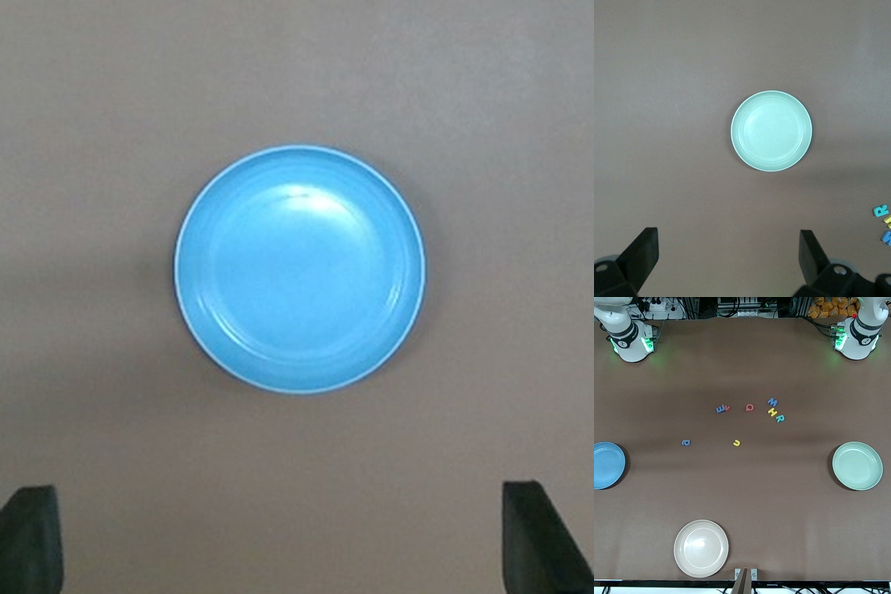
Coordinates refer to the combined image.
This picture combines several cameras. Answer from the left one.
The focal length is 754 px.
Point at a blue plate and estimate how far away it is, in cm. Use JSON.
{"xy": [300, 270], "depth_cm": 60.8}
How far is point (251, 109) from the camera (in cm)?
60.6
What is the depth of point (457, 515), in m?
0.631
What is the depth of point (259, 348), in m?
0.612
